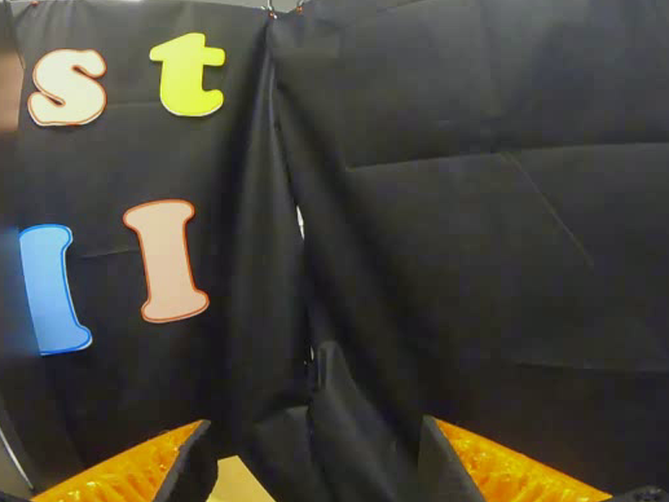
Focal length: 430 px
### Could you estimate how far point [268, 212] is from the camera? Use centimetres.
Around 100.6 centimetres.

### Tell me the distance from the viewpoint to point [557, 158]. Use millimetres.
Around 572 millimetres.

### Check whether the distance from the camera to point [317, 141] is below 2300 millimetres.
Yes.

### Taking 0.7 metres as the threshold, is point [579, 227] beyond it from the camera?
No.

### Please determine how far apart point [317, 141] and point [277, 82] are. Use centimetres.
Around 27.7 centimetres.

